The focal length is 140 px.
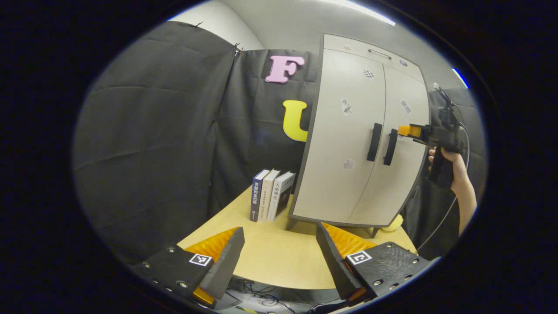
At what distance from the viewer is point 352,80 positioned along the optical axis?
15.06 inches

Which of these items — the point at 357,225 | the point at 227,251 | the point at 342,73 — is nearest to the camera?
the point at 227,251

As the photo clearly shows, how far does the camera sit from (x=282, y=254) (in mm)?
423

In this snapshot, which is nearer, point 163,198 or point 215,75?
point 163,198

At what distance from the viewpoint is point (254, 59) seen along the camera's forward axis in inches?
33.89

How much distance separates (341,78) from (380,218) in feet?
2.29

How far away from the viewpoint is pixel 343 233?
111 mm

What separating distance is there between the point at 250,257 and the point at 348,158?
546mm

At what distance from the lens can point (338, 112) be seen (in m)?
0.42

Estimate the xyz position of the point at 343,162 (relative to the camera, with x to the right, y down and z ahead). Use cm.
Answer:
(22.8, 1.6, 45.0)

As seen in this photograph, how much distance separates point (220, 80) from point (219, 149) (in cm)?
60.2

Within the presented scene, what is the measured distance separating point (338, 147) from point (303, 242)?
1.580 feet

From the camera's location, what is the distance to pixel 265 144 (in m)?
0.96

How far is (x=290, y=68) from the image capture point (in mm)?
871

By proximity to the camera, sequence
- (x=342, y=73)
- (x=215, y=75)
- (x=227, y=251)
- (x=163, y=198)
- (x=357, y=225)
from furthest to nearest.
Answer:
(x=215, y=75) → (x=163, y=198) → (x=357, y=225) → (x=342, y=73) → (x=227, y=251)

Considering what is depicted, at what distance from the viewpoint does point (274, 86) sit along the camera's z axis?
90.5 cm

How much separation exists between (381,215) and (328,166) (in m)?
0.40

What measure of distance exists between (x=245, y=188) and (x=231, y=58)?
1.24m

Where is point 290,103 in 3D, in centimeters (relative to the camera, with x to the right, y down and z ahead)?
(8.4, -42.3, 88.1)

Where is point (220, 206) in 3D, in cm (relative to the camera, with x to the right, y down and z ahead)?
(-49.2, 46.4, 103.5)

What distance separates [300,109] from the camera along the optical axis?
86.5 cm

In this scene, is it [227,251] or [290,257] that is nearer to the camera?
[227,251]

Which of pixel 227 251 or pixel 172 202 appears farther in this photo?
pixel 172 202
